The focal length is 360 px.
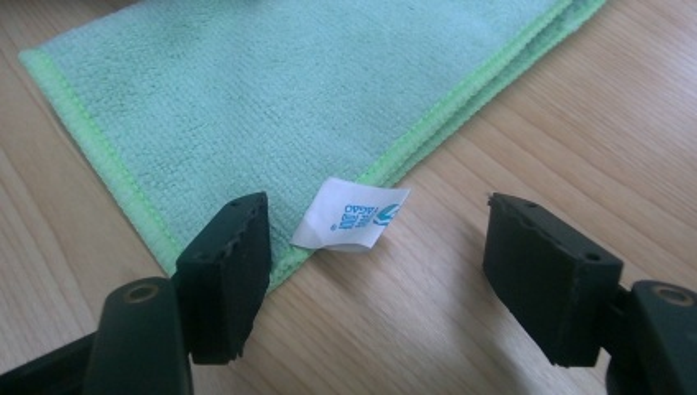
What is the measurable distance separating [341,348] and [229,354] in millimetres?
40

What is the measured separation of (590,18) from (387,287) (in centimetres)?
14.3

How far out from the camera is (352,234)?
0.089 metres

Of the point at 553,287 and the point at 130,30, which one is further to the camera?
the point at 130,30

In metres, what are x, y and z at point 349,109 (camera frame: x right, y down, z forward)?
(0.001, -0.031, 0.126)

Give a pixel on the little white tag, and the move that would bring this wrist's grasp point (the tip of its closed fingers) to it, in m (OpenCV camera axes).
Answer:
(350,216), offset (-0.008, -0.002, -0.022)

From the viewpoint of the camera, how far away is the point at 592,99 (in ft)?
0.430

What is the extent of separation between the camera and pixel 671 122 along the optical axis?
127 mm

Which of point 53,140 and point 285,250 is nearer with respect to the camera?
point 285,250

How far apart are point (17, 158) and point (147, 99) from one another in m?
0.049

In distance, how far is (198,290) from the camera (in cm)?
6.3

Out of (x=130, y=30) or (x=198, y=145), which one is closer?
(x=198, y=145)

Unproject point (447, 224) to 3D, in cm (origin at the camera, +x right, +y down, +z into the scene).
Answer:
(3.1, 0.9, 11.2)

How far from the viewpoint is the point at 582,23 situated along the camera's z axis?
0.147 meters

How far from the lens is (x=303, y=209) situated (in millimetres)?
103

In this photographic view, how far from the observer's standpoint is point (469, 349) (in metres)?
0.097

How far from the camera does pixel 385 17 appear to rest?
142 millimetres
